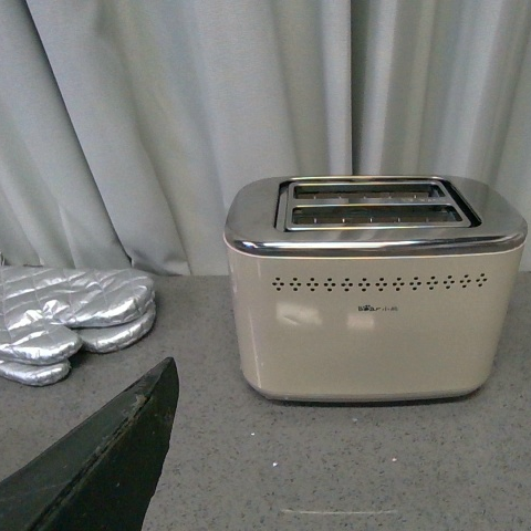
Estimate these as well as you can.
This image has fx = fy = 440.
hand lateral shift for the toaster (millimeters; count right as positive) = 36
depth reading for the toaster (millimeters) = 344
